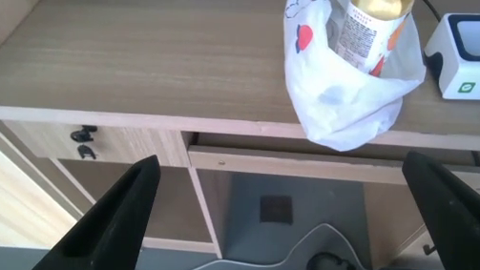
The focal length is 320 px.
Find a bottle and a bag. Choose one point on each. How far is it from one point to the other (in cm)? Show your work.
Bottle: at (375, 20), depth ≈ 34.4 cm
Bag: at (347, 101), depth ≈ 34.1 cm
Offset across the image ≈ 9.7 cm
Depth offset = 34.4 − 34.1 = 0.3 cm
Distance = √(offset across the image² + depth offset²) = √(9.7² + 0.3²) = 9.7 cm
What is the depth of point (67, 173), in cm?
64.6
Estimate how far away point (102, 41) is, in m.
0.52
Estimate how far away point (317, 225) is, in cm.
109.3
